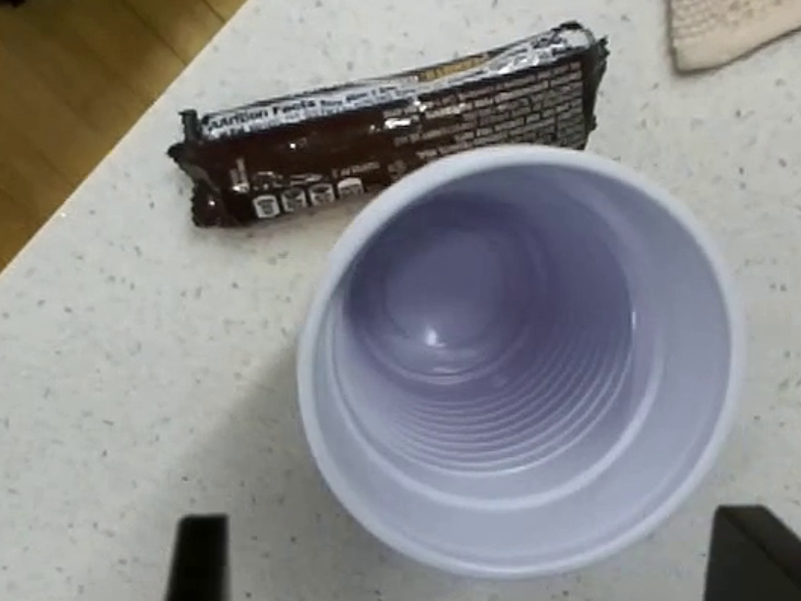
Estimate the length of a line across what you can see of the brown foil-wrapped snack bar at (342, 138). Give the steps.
Physical span: about 12.2 cm
Opposite edges: (189, 174), (600, 79)
Apparent span = sqrt((600 - 189)^2 + (174 - 79)^2) = 422 px
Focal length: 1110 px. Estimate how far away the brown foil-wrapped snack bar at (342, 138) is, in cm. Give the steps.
Depth = focal length * physical span / apparent span = 1110 * 12.2 / 422 = 32.1 cm
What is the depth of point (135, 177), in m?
0.345
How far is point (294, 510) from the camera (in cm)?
37.9
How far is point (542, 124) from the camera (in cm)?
32.0
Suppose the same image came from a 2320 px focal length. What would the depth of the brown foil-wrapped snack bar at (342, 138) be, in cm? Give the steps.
Depth = focal length * physical span / apparent span = 2320 * 12.2 / 422 = 67.1 cm
